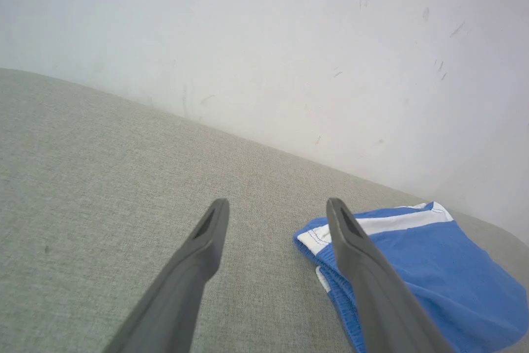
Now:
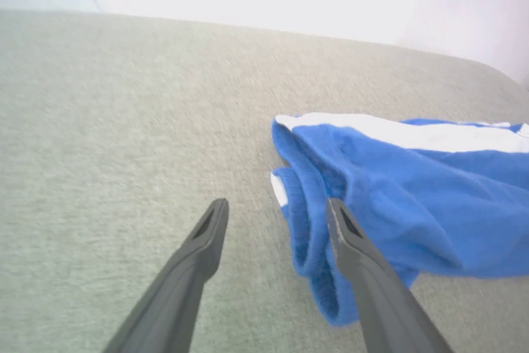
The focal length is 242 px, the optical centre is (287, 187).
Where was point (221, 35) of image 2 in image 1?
[296, 177]
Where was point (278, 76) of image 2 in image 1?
hidden
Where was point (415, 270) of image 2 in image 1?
out of view
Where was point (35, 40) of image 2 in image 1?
[131, 150]
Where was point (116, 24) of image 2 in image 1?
[206, 147]
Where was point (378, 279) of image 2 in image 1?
on the gripper
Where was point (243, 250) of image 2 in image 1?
out of view
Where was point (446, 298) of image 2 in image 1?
out of view
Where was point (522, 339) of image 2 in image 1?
out of view
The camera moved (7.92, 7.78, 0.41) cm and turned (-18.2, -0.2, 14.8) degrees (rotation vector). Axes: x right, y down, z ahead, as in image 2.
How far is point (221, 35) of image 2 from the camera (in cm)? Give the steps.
Match in image 1: (296, 177)
Lens distortion: small
Corrected for the turn = (296, 177) rotated by (18.2, 0.2, -14.8) degrees = (284, 95)
Parallax in x = 284 - 221 = 63 px
Pixels from centre = 284 - 287 = -3 px
Depth = (focal length × move right - pixels from centre × move ahead) / parallax = (242 × 7.92 - (-3) × 0.41) / 63 = (1916.64 - (-1.23)) / 63 = 1917.87 / 63 = 30.4 cm
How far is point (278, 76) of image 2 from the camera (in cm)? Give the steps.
Match in image 1: hidden, so can't triangulate
Depth ≈ 26.3 cm
